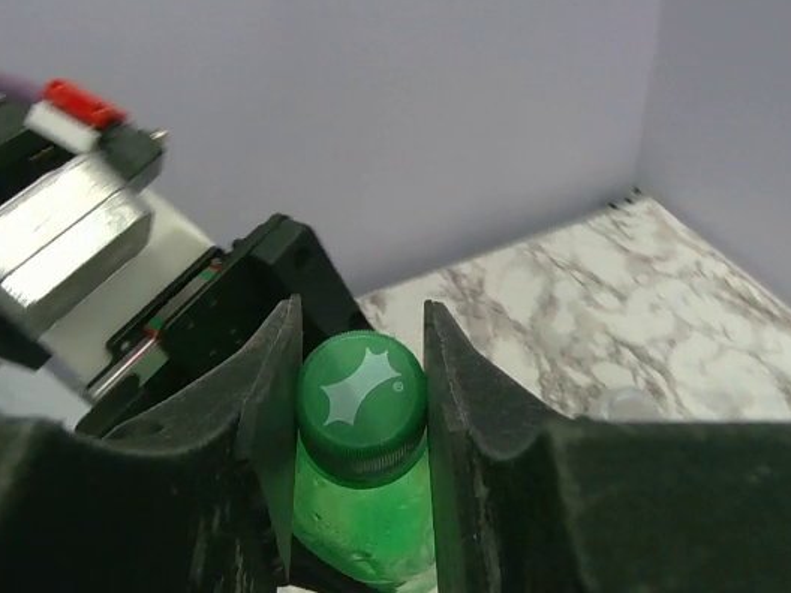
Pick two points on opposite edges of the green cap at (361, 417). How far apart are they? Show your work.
Actual span ≈ 3.2 cm
Edge pixels: (361, 331), (361, 485)
Span in the image = 485 − 331 = 154 px
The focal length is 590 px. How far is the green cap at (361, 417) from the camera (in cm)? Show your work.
Distance = focal length × actual span / span in the image = 590 × 3.2 / 154 = 12.3 cm
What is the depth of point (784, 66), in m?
0.659
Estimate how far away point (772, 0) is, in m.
0.646
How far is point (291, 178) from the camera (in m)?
0.751
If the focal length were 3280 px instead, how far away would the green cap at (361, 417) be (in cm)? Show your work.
Distance = focal length × actual span / span in the image = 3280 × 3.2 / 154 = 68.2 cm
